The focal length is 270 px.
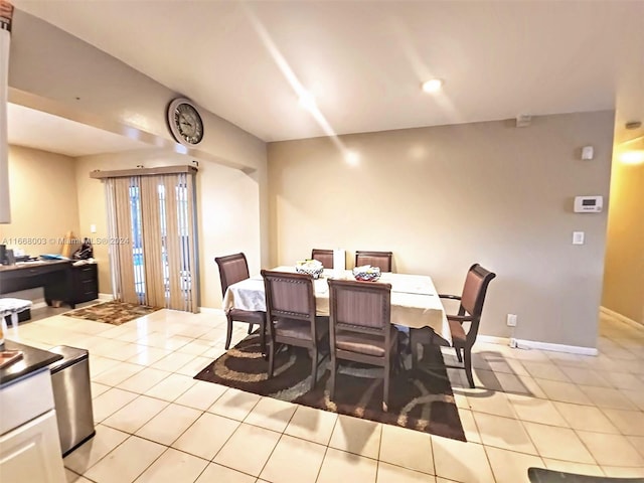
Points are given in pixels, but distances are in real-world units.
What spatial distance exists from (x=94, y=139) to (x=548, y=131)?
544 cm

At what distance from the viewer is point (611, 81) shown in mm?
2100

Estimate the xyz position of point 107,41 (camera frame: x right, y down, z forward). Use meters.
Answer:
(-1.32, -1.22, 1.67)

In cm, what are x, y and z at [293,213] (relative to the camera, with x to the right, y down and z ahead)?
(-40, -39, 379)

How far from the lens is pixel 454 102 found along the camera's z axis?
8.21 feet

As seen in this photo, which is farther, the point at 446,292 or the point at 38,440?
the point at 446,292

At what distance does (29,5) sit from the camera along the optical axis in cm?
137

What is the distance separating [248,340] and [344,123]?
271cm

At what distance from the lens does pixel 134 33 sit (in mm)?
1595

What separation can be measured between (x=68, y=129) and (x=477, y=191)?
480cm

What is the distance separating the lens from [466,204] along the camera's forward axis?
3092mm

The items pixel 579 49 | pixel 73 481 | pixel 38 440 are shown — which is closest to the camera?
pixel 38 440

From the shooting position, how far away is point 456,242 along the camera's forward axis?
3.16 m

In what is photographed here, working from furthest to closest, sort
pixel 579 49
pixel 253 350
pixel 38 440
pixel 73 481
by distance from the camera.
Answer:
1. pixel 253 350
2. pixel 579 49
3. pixel 73 481
4. pixel 38 440

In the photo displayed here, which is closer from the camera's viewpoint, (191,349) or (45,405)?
(45,405)

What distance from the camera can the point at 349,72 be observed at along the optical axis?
6.63 ft

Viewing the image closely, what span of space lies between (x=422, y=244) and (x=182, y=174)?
3.40 m

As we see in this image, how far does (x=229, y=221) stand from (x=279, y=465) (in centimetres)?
293

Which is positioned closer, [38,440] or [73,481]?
[38,440]

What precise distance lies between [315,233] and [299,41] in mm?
2322

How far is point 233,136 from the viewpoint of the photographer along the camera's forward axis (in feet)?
10.2

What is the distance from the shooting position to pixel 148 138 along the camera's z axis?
87.2 inches

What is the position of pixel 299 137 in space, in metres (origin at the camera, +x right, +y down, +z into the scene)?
(-0.30, -1.38, 3.60)
